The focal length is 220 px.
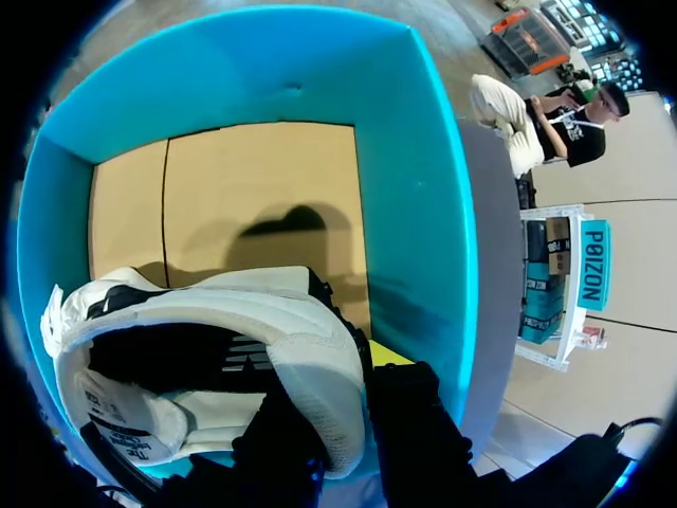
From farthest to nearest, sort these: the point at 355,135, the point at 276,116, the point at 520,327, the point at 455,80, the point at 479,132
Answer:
the point at 455,80 > the point at 520,327 > the point at 479,132 > the point at 355,135 > the point at 276,116

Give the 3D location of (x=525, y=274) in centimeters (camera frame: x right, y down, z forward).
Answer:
(94.8, 7.9, 96.2)

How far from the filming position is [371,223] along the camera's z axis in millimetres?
205

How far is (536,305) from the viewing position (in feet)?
2.909

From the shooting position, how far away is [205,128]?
16.4 cm

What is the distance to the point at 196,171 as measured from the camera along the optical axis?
0.169 m

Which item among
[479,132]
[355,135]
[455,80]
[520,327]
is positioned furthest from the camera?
[455,80]

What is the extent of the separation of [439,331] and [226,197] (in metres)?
0.211

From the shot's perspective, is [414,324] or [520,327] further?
[520,327]

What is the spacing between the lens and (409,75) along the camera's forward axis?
0.106m

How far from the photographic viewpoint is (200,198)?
0.174m

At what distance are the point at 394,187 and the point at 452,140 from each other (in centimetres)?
6.7

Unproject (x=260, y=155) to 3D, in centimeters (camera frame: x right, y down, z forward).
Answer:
(-9.2, -10.4, 18.9)

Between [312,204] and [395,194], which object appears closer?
[395,194]

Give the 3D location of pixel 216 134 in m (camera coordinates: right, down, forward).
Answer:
(-0.142, -0.130, 0.171)

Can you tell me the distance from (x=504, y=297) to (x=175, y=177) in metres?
0.486

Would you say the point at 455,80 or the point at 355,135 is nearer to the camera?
the point at 355,135

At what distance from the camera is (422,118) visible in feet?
0.361

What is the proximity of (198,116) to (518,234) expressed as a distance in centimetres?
49.4

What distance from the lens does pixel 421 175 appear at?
12.4 centimetres

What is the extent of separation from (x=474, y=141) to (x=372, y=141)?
218 millimetres

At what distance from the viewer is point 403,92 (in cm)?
11.8

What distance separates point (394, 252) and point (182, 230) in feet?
0.657
